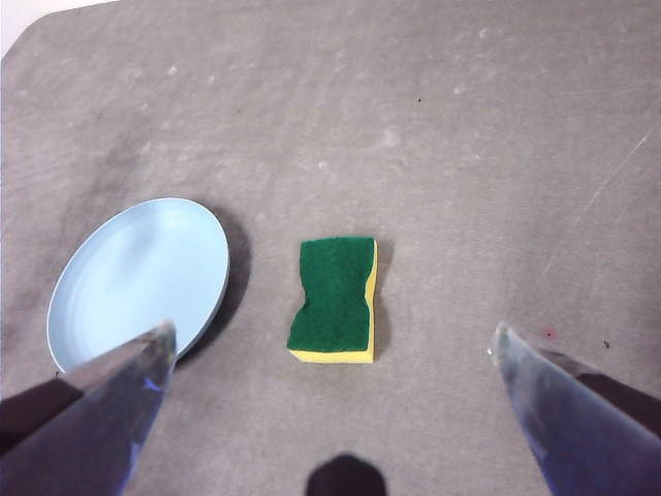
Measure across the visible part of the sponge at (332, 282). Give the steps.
Real span ≈ 10.3 cm
Edge pixels: (330, 361), (334, 237)
Apparent span = √((334 − 330)² + (361 − 237)²) = 124 px
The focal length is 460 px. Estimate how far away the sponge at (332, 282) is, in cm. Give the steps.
Distance from the camera = focal length × real span / apparent span = 460 × 10.3 / 124 = 38.2 cm
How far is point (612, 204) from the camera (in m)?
0.375
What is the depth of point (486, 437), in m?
0.323
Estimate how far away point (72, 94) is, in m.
0.722
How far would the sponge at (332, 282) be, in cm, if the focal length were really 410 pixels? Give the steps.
Distance from the camera = focal length × real span / apparent span = 410 × 10.3 / 124 = 34.1 cm
